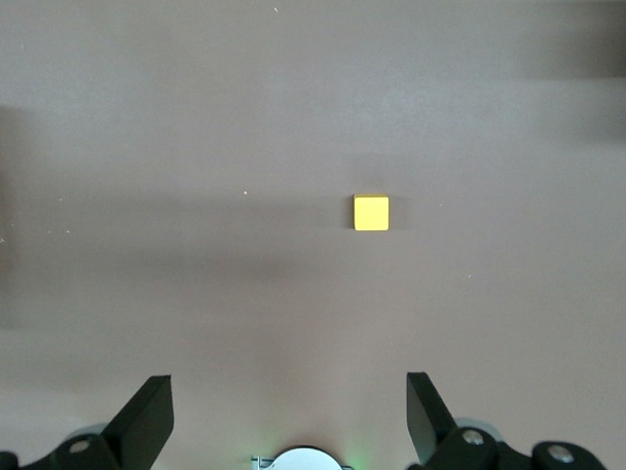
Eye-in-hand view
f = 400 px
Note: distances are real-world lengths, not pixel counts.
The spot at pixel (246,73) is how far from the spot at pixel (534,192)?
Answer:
Approximately 18.8 inches.
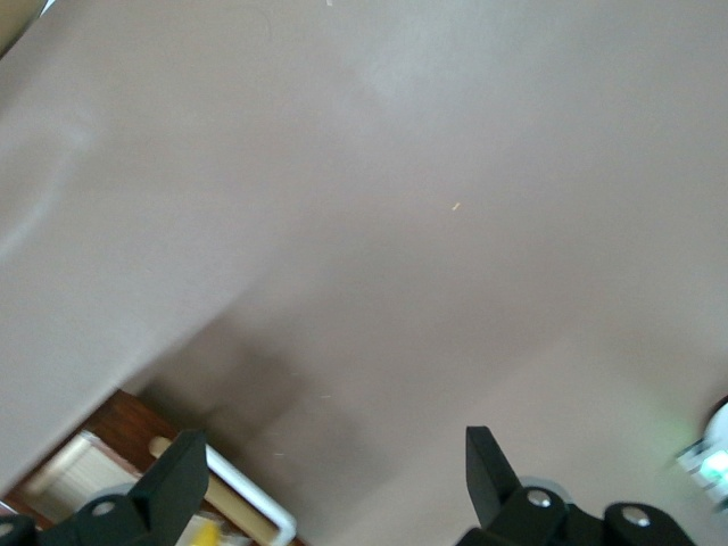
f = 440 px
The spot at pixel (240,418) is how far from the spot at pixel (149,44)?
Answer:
Approximately 19.5 inches.
